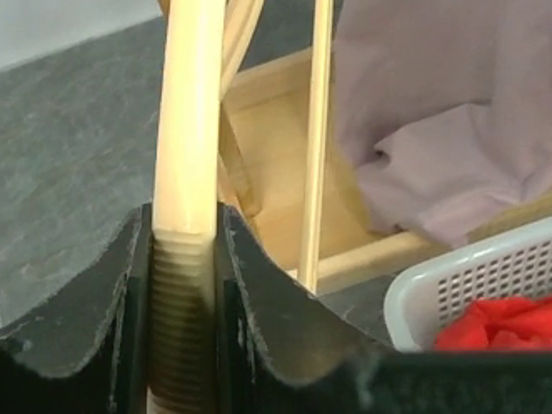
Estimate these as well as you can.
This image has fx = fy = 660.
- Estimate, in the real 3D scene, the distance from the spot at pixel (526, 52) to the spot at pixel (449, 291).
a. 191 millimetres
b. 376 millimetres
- a. 191 millimetres
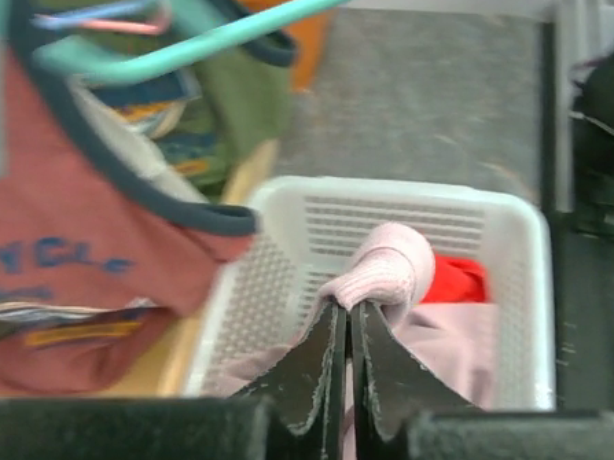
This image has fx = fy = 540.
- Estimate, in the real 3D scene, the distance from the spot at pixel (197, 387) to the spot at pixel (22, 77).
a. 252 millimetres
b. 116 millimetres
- a. 252 millimetres
